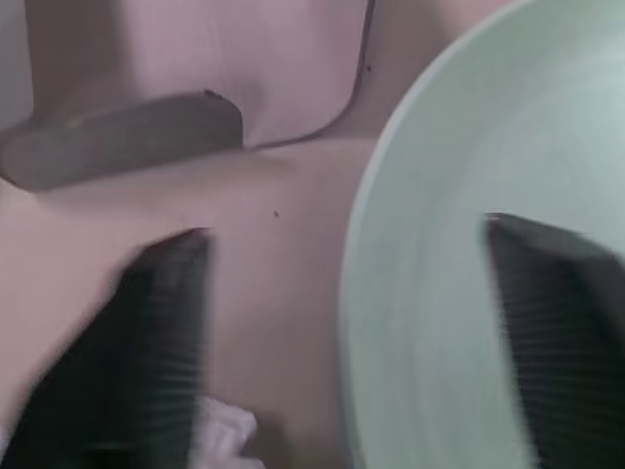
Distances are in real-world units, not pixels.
est. distance the point at <143, 5> to the point at <181, 54> ... 23 mm
distance from camera to the point at <448, 446> ... 136 mm
depth of the point at <181, 54> ... 188 mm
